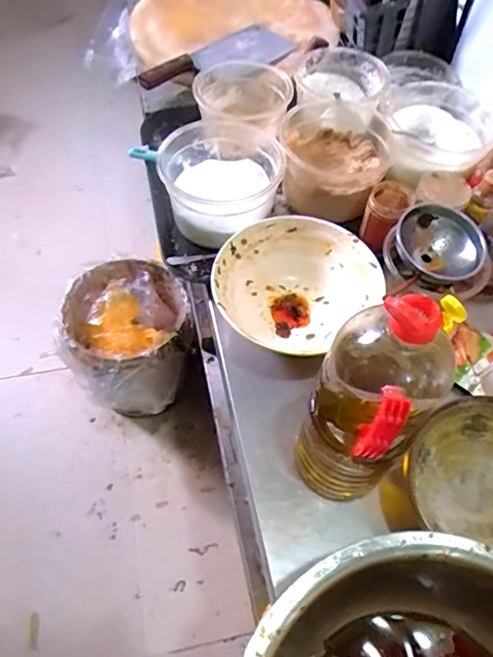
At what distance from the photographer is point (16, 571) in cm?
130.1

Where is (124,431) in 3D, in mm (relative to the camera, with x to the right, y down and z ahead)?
(-350, 296, 1477)

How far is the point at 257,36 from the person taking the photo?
1.07 m

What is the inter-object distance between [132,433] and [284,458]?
3.096ft

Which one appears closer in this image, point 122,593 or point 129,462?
point 122,593

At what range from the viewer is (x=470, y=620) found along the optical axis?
473 millimetres

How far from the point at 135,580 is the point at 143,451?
1.074ft

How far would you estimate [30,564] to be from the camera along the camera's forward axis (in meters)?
1.31

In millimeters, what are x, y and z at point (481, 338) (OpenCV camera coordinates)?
(318, 13, 697)

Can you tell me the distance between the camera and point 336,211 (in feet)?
2.59

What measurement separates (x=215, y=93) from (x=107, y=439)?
0.98 metres

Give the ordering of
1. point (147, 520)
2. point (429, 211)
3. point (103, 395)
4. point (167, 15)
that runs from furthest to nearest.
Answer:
point (147, 520), point (103, 395), point (167, 15), point (429, 211)

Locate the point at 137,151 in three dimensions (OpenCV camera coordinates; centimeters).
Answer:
(-18.1, -29.2, 85.1)

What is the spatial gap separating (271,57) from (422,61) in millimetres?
298

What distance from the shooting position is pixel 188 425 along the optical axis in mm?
1477

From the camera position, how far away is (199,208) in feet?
2.46

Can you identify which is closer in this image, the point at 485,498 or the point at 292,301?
the point at 485,498

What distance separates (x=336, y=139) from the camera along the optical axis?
855 millimetres

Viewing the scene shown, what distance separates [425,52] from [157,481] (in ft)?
3.91

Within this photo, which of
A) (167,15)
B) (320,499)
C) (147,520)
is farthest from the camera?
(147,520)

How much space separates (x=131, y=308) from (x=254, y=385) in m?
0.76

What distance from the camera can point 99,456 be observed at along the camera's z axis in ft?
4.75

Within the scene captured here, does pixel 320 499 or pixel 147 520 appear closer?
pixel 320 499
